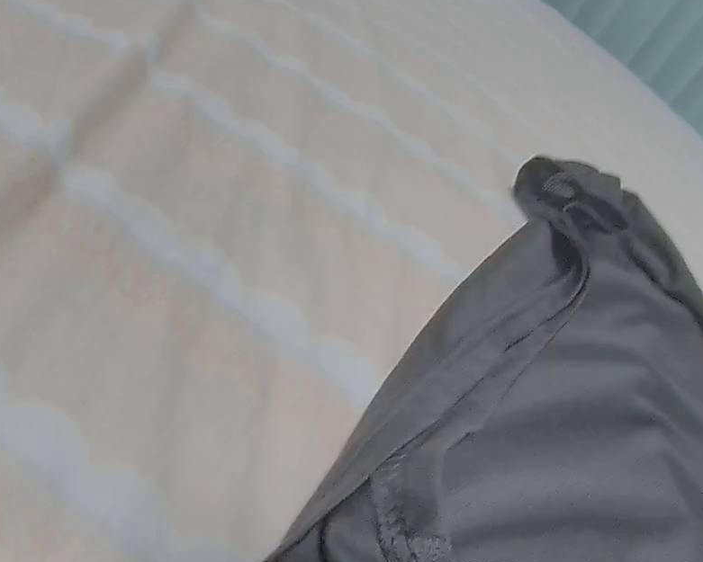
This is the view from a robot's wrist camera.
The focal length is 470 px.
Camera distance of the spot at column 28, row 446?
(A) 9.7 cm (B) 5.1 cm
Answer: A
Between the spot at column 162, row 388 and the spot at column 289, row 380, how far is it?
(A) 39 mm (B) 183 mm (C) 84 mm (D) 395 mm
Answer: A
